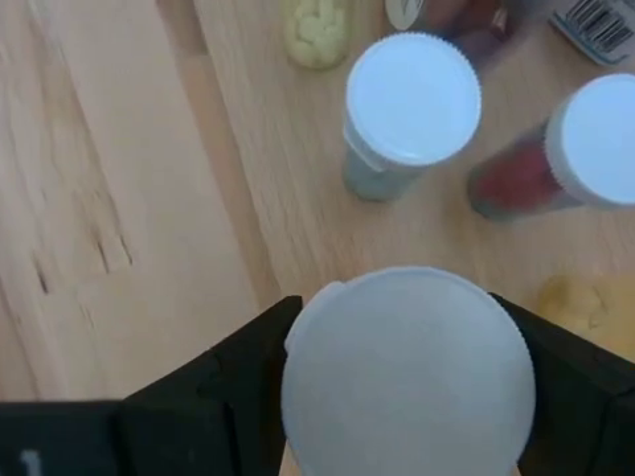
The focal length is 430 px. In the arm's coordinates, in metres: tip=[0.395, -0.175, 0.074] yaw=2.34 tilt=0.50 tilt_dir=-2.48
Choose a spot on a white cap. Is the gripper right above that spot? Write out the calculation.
White cap: pixel (615, 146)
Spot straight below the gripper: (391, 312)
Error right in the picture: about 0.040 m
Error up in the picture: about 0.033 m
Picture right, in the arm's axes = (cos(yaw), sin(yaw)) = (cos(2.34), sin(2.34)) = (-0.696, 0.718)
Picture up, in the arm's axes = (-sin(yaw), cos(yaw)) = (-0.718, -0.696)
Move = error right * picture right + error up * picture up = 0.040 * (-0.696, 0.718) + 0.033 * (-0.718, -0.696) = (-0.052, 0.006) m
Target = tip + move = (0.395, -0.175) + (-0.052, 0.006) = (0.343, -0.169) m
Distance to move = sqrt((-0.052)^2 + 0.006^2) = 0.052 m
Lined up (within 0.02 m)? 0.052 >= 0.02, so no
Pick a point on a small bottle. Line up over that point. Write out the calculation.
Small bottle: pixel (413, 83)
Spot straight below the gripper: (391, 312)
Error right in the picture: about 0.000 m
Error up in the picture: about 0.045 m
Picture right, in the arm's axes = (cos(yaw), sin(yaw)) = (cos(2.34), sin(2.34)) = (-0.696, 0.718)
Picture up, in the arm's axes = (-sin(yaw), cos(yaw)) = (-0.718, -0.696)
Move = error right * picture right + error up * picture up = 0.000 * (-0.696, 0.718) + 0.045 * (-0.718, -0.696) = (-0.032, -0.031) m
Target = tip + move = (0.395, -0.175) + (-0.032, -0.031) = (0.363, -0.206) m
Distance to move = sqrt((-0.032)^2 + (-0.031)^2) = 0.045 m
Lined up to begin with (within 0.02 m)? 0.045 >= 0.02, so no
